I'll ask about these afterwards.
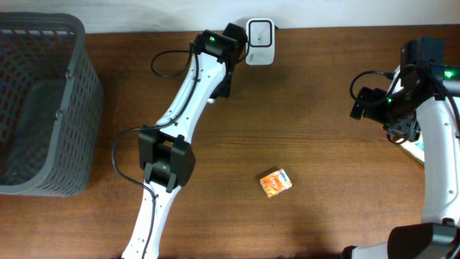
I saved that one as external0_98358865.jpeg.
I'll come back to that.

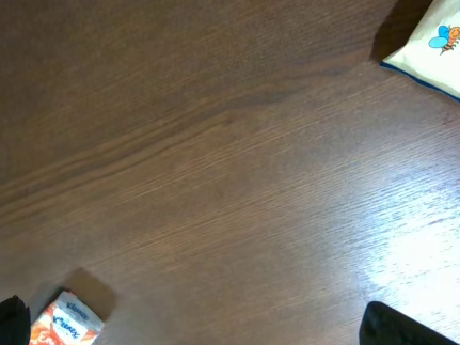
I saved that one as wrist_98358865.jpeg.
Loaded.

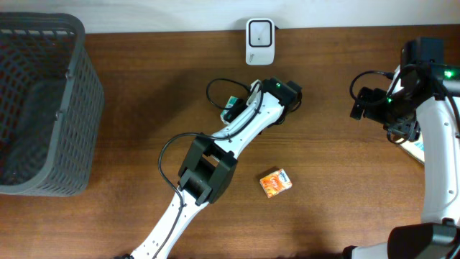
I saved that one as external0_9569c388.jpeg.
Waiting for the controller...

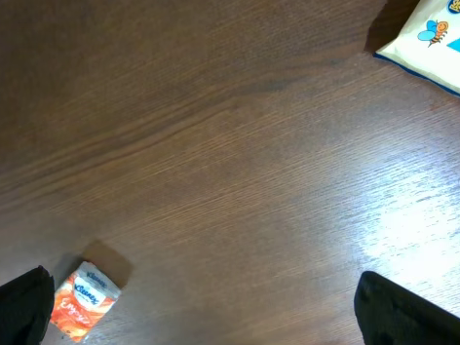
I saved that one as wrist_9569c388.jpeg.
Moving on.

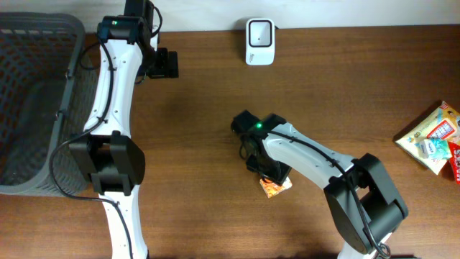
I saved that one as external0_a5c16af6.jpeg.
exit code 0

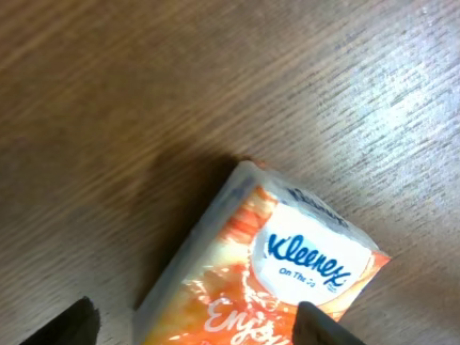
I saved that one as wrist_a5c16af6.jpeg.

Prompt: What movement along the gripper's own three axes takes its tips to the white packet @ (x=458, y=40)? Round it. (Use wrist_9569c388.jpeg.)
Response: Right: 8 inches, up: 2 inches, forward: 7 inches

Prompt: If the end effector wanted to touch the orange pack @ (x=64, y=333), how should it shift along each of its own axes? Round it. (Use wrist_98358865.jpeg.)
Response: Left: 5 inches, down: 8 inches, forward: 7 inches

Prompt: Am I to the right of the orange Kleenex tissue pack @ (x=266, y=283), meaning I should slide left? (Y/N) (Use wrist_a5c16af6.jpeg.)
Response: N

